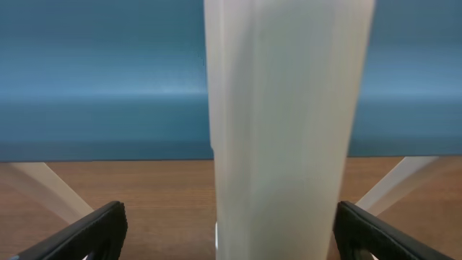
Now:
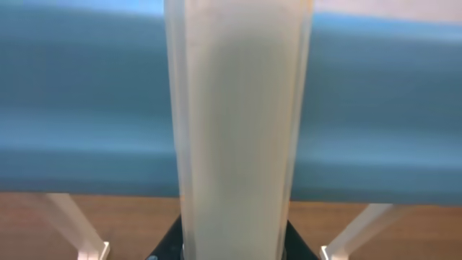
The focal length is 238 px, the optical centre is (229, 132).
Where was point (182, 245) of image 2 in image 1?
moved
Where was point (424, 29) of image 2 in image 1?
out of view
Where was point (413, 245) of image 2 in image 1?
[430, 205]
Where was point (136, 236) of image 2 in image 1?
[142, 210]
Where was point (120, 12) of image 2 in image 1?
out of view
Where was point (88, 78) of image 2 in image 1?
out of view
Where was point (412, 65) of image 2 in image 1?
out of view
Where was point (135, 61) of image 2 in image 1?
out of view
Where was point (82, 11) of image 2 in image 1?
out of view
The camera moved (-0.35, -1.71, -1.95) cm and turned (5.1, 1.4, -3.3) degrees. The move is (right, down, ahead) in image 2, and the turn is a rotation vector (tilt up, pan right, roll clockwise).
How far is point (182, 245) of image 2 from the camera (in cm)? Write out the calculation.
Match in image 1: it moved, so can't triangulate
Depth ≈ 6.7 cm
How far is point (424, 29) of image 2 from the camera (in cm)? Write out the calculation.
Match in image 1: out of view, so can't triangulate
Depth ≈ 7.6 cm
